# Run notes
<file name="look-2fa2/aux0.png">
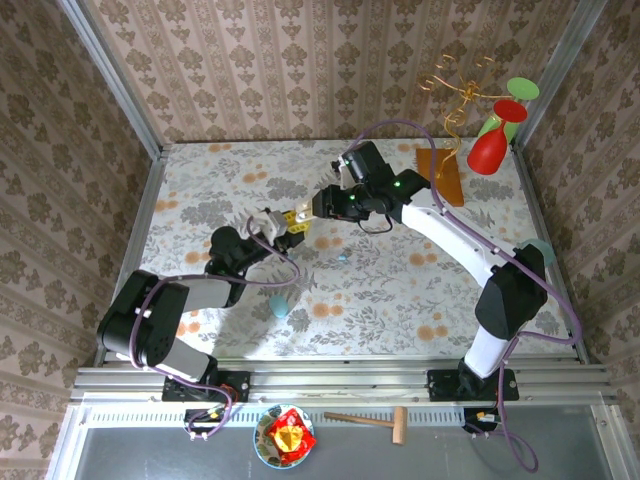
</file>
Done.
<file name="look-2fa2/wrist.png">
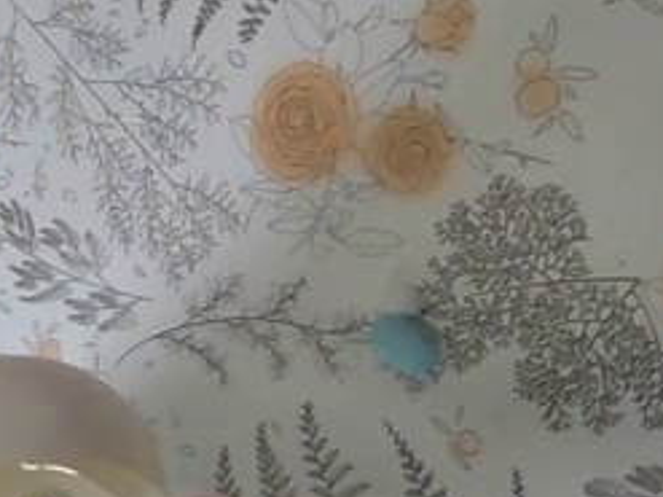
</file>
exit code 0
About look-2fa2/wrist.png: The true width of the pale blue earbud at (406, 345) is 2cm.
